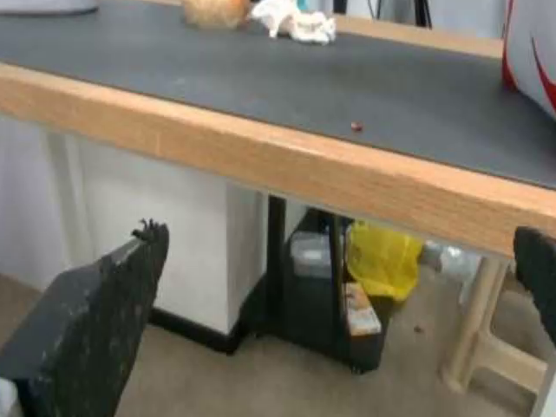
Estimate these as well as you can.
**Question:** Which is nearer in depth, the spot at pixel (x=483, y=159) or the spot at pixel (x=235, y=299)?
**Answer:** The spot at pixel (x=483, y=159).

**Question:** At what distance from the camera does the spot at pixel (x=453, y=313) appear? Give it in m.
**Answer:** 1.407 m.

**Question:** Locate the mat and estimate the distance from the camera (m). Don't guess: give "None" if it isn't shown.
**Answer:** (x=240, y=74), 0.382 m

